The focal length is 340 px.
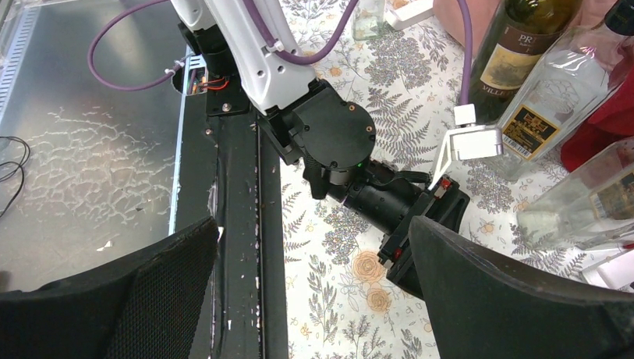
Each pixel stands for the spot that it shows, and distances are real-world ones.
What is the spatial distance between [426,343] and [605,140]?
301mm

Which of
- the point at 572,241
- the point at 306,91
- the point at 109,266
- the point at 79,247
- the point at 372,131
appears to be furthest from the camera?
the point at 79,247

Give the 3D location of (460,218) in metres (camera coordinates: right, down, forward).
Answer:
(0.122, 0.034, 0.287)

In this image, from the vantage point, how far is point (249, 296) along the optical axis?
16.95 inches

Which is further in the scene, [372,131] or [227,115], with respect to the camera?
[227,115]

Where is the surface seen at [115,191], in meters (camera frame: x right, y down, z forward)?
(-0.309, 0.019, 0.512)

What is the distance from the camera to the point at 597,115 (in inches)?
12.01

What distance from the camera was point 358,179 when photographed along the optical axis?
309mm

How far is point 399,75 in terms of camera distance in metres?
0.547

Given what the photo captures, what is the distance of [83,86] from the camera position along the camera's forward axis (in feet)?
2.004

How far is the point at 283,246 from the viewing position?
0.454 metres

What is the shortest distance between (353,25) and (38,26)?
2.138 ft

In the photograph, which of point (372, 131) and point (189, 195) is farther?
point (189, 195)

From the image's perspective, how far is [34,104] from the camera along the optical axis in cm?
60.6

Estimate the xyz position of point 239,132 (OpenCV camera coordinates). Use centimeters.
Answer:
(-12.2, -7.4, 53.3)

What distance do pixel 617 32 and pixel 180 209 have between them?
0.512 meters

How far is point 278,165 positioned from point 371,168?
21.7 centimetres

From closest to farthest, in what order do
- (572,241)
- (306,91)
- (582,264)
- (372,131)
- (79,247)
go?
(372,131) → (306,91) → (572,241) → (582,264) → (79,247)

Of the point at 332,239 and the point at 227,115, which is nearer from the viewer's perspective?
the point at 332,239

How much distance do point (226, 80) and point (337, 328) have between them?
1.373ft

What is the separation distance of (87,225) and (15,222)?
12.2 centimetres

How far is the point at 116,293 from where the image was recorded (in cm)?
7.4

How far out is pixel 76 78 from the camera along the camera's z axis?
2.041 ft
